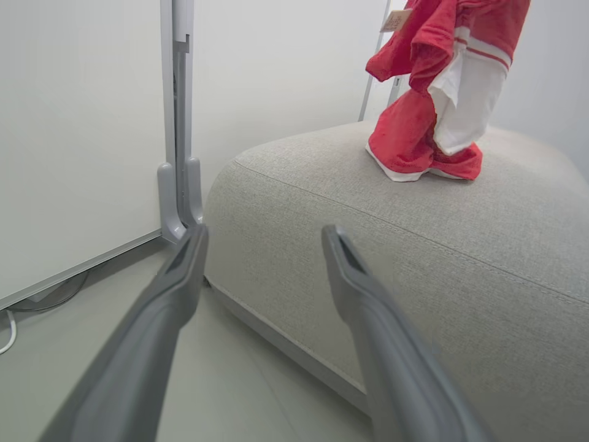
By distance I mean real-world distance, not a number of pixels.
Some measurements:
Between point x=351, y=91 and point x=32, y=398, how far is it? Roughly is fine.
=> 137 cm
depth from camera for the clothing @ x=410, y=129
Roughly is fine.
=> 36 cm
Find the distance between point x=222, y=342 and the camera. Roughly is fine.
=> 55 cm
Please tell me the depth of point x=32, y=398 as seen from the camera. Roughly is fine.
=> 41 cm
